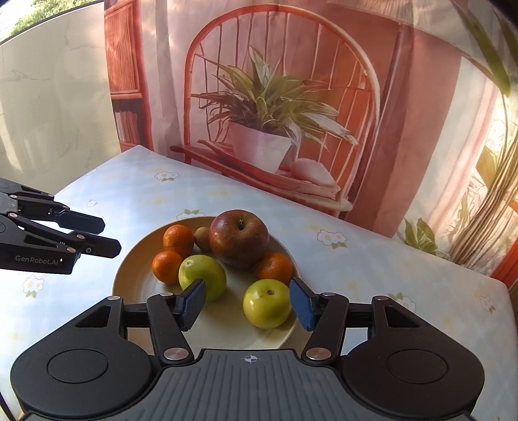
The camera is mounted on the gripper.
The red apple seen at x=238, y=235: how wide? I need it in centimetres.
6.4 cm
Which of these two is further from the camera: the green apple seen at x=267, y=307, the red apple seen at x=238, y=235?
The red apple
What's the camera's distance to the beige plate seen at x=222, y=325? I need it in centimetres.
22.2 cm
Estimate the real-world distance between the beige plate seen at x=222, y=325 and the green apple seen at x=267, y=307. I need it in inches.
2.2 in
